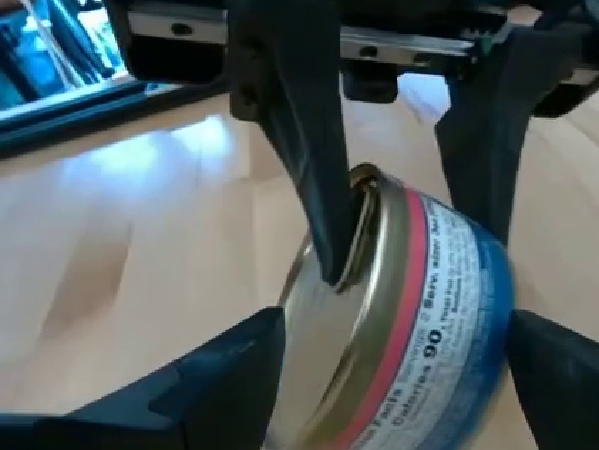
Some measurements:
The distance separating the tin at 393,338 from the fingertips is 0.6cm.
